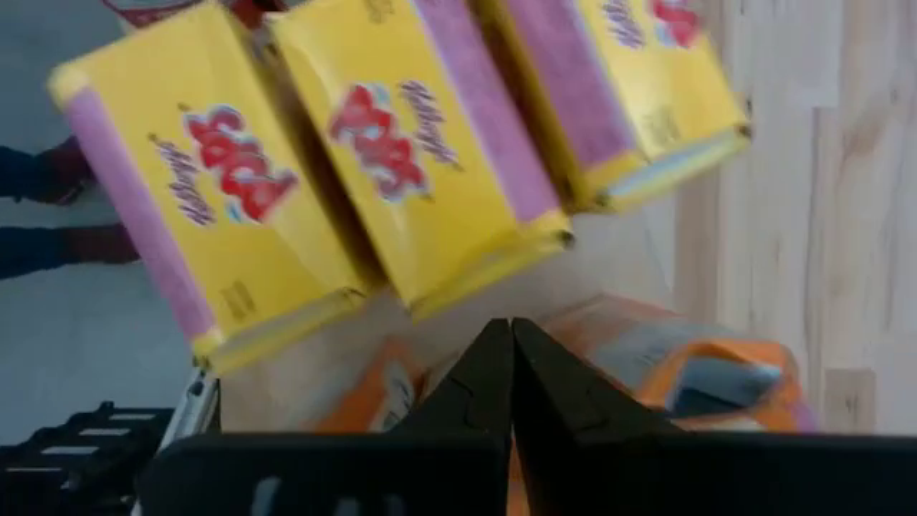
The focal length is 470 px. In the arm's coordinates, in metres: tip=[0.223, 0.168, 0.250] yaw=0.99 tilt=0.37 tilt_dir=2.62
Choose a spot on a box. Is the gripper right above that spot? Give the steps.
Box: at (205, 171)
Where the gripper would land: (492, 300)
Offset right in the picture ≈ -0.063 m
Offset up in the picture ≈ 0.035 m
Picture right, in the arm's axes = (cos(yaw), sin(yaw)) = (cos(0.99), sin(0.99)) = (0.549, 0.836)
Picture up, in the arm's axes = (-sin(yaw), cos(yaw)) = (-0.836, 0.549)
Move = offset right × picture right + offset up × picture up = -0.063 × (0.549, 0.836) + 0.035 × (-0.836, 0.549) = (-0.064, -0.033) m
Goal = tip + move = (0.223, 0.168) + (-0.064, -0.033) = (0.159, 0.135) m
Length of the move = √((-0.064)² + (-0.033)²) = 0.072 m
Lined up (within 0.02 m)? 0.072 ≥ 0.02, so no
